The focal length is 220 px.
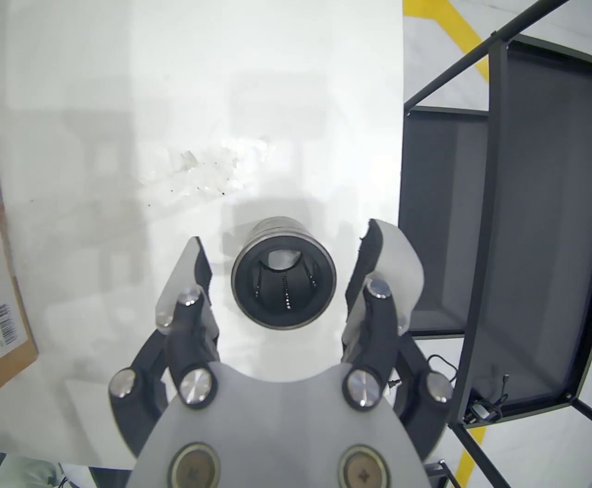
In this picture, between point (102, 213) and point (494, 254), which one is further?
point (494, 254)

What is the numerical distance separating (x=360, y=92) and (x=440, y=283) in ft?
2.800

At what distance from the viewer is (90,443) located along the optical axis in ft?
0.660

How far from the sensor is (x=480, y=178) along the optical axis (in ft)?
2.381

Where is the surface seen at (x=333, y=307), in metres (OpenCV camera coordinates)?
(0.037, 0.060, 0.186)

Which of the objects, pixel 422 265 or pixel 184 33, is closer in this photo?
pixel 184 33

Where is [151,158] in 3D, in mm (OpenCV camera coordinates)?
(-99, -57, 155)

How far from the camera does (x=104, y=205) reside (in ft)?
0.521

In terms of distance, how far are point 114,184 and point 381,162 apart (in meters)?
0.200

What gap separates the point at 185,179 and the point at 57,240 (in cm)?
11.5

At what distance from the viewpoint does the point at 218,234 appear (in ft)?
0.553

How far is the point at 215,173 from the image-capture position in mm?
159

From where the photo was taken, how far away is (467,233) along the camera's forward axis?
0.754 m

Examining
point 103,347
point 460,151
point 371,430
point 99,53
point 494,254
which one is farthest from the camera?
point 460,151

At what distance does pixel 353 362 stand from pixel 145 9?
241mm

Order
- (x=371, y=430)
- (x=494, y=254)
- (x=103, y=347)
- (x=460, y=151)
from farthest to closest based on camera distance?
(x=460, y=151) → (x=494, y=254) → (x=103, y=347) → (x=371, y=430)

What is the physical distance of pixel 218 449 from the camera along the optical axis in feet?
0.150

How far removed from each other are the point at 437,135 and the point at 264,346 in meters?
0.853

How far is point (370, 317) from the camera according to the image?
0.255 ft

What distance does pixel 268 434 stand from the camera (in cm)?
4.8

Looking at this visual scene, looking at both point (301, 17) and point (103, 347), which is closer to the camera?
point (301, 17)

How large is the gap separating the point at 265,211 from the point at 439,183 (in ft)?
2.607

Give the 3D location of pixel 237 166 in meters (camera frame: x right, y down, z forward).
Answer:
(-0.038, -0.052, 0.159)
